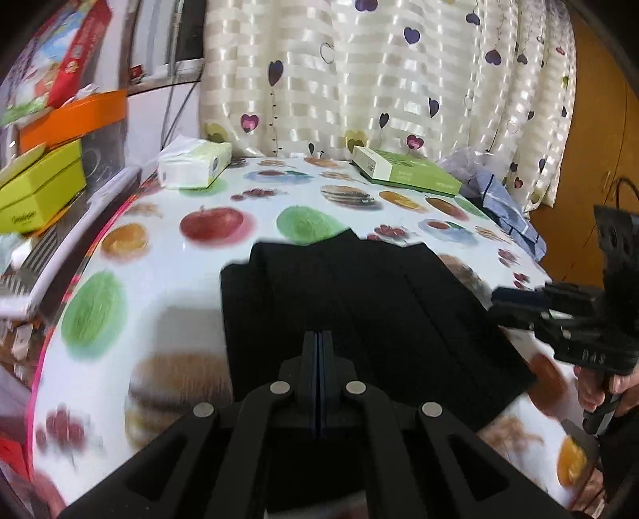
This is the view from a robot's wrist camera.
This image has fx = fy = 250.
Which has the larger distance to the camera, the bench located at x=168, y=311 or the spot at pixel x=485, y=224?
The spot at pixel x=485, y=224 lies farther out.
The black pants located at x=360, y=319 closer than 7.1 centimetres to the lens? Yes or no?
no
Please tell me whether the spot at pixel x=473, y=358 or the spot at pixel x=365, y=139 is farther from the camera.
The spot at pixel x=365, y=139, by depth.
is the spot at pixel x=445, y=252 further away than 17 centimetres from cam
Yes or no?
yes
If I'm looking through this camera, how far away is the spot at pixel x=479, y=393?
The depth is 13.5 centimetres.
